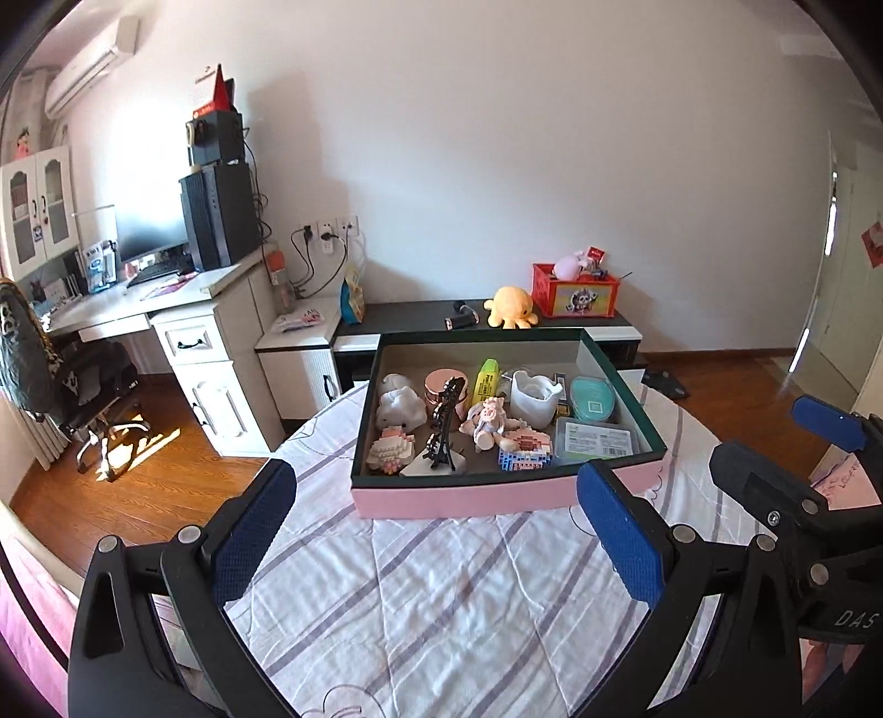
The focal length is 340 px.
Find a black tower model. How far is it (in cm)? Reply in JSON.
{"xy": [444, 431], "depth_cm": 31.0}
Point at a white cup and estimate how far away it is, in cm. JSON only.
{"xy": [532, 398], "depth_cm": 33.8}
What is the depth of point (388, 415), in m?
0.342
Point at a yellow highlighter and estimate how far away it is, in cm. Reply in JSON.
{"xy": [486, 379], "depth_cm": 41.8}
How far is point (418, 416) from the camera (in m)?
0.350
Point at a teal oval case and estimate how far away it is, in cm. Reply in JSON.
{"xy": [594, 398], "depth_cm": 35.0}
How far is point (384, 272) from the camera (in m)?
1.400
